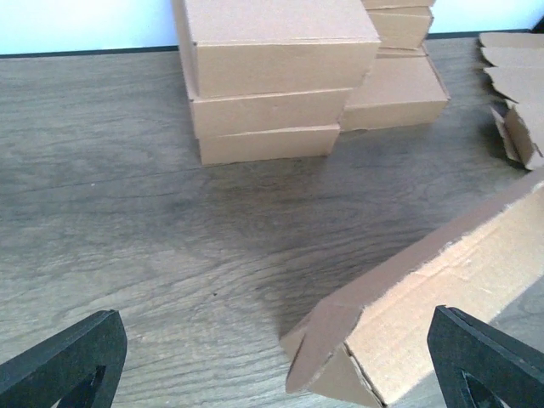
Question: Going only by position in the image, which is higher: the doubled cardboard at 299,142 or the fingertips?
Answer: The doubled cardboard at 299,142.

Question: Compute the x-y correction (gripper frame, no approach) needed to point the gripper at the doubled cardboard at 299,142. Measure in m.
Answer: Right: 0.031 meters, down: 0.038 meters.

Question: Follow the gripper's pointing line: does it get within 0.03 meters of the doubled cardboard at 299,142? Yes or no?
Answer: No.

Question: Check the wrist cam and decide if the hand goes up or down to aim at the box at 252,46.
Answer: Up.

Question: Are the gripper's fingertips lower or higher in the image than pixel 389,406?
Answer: Higher.

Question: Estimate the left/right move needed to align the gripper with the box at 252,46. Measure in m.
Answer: Left: 0.022 meters.

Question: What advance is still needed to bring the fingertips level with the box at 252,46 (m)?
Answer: 0.260 meters.

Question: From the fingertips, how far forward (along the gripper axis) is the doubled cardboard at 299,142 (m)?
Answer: 0.369 meters.

